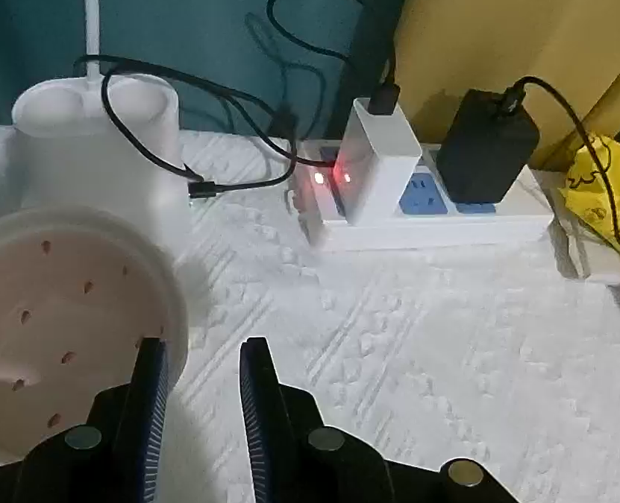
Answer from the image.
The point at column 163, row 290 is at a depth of 18 centimeters.
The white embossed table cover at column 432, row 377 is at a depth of 25 centimeters.
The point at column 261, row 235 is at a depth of 27 centimeters.
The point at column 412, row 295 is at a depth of 27 centimeters.
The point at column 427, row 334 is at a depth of 26 centimeters.
